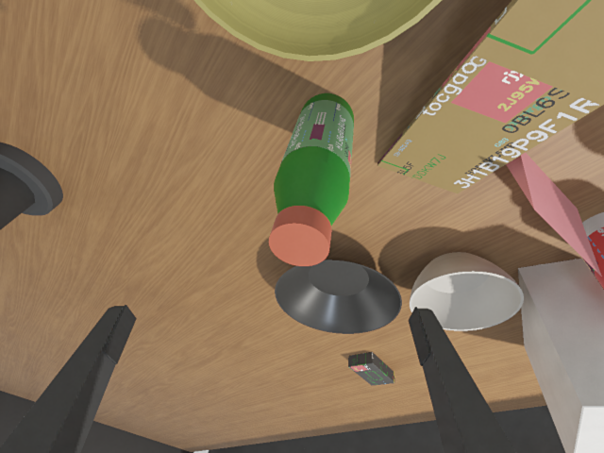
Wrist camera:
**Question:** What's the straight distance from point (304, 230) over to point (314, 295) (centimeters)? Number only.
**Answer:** 28.6

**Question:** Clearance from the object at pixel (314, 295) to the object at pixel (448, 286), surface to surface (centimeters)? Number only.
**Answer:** 0.9

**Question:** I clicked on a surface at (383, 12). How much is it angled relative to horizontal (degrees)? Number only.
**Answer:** 51

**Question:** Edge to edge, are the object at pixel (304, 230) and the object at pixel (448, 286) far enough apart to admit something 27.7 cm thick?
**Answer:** No

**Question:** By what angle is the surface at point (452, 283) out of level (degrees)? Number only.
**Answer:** 0

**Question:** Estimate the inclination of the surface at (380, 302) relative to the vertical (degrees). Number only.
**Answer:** 45

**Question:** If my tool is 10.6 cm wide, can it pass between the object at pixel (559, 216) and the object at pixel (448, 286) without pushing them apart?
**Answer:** No

